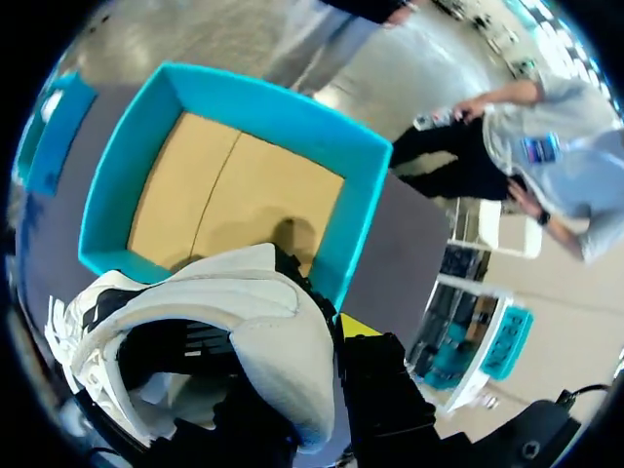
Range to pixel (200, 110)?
about 25.9 cm
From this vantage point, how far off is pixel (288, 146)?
about 32.4 cm
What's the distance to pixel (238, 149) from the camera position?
about 30.9 cm
